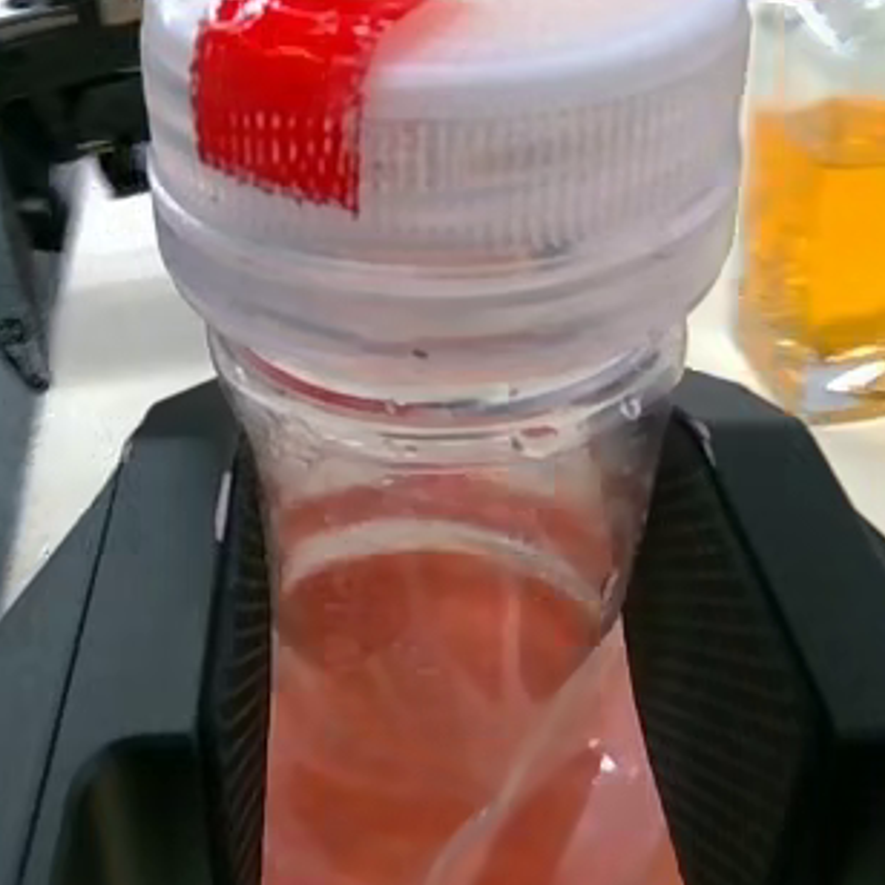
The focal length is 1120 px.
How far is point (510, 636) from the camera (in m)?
0.082
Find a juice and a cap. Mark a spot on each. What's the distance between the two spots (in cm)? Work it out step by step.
Juice: pixel (883, 202), depth ≈ 29.5 cm
Cap: pixel (544, 122), depth ≈ 6.0 cm
Gap across the image ≈ 13.8 cm
Depth gap = 29.5 − 6.0 = 23.5 cm
Total distance = √(gap across the image² + depth gap²) = √(13.8² + 23.5²) = 27.3 cm
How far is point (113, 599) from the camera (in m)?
0.064
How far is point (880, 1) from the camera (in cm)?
29.4
